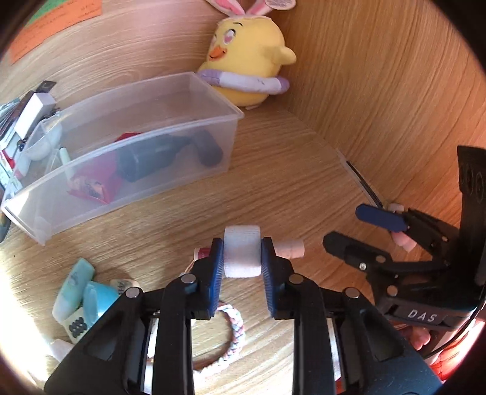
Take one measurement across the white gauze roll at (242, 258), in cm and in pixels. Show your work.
Real size ≈ 3.7 cm
Endpoints: (242, 225), (242, 277)
Size in pixels = 277 - 225 = 52 px
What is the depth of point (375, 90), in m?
0.17
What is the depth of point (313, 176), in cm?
22.8
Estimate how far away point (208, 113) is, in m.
0.22
